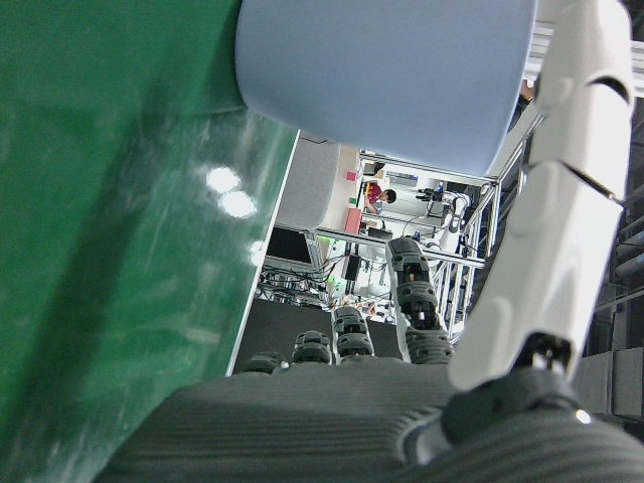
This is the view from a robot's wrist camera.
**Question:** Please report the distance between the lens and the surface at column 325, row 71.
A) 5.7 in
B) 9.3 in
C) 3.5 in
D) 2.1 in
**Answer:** A

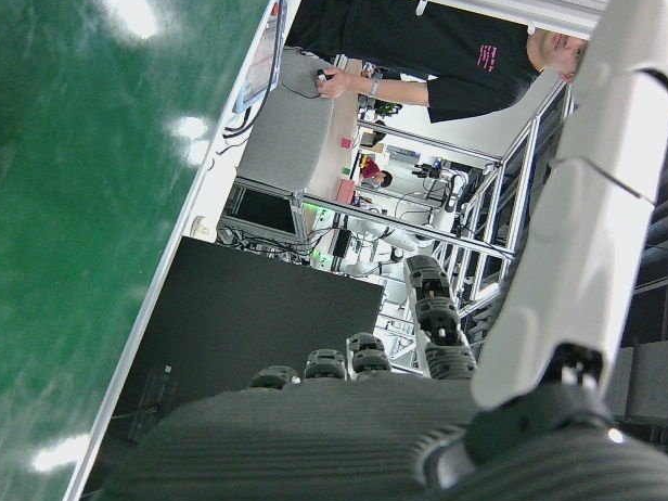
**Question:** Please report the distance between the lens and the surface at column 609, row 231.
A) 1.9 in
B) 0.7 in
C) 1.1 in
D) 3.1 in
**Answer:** D

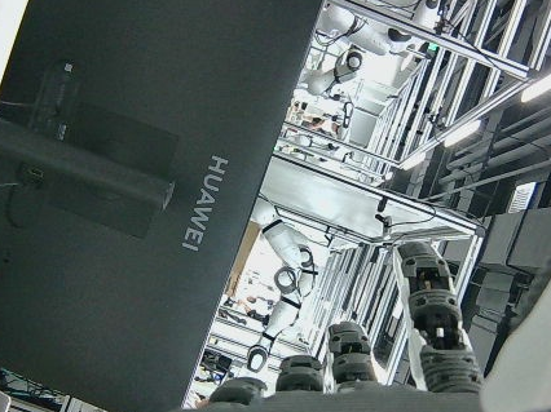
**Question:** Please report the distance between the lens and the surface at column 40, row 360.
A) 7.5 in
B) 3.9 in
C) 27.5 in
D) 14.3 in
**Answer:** C

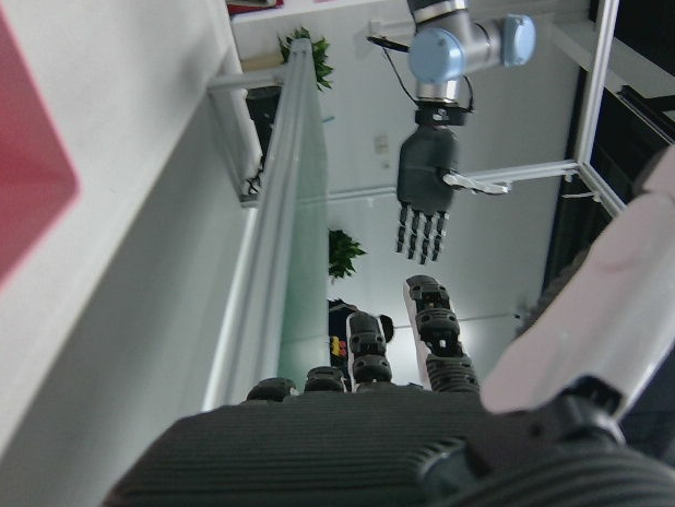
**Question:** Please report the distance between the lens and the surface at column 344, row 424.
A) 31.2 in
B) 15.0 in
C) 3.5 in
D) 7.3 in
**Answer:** C

